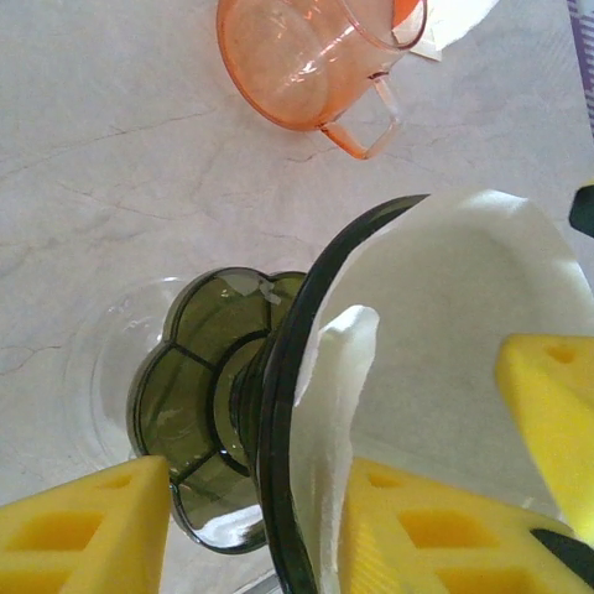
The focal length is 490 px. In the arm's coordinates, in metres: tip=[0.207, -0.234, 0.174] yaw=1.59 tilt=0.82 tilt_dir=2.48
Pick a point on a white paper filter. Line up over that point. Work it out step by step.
White paper filter: at (451, 333)
Spot straight below the gripper: (249, 482)
Gap right in the picture ≈ 0.063 m
Gap up in the picture ≈ 0.030 m
Picture right, in the arm's axes = (cos(yaw), sin(yaw)) = (cos(1.59), sin(1.59)) = (-0.019, 1.000)
Picture up, in the arm's axes = (-sin(yaw), cos(yaw)) = (-1.000, -0.019)
Move = gap right × picture right + gap up × picture up = 0.063 × (-0.019, 1.000) + 0.030 × (-1.000, -0.019) = (-0.031, 0.062) m
Target = tip + move = (0.207, -0.234) + (-0.031, 0.062) = (0.176, -0.172) m
Distance to move = √((-0.031)² + 0.062²) = 0.069 m
Already lined up (within 0.02 m)? 0.069 ≥ 0.02, so no
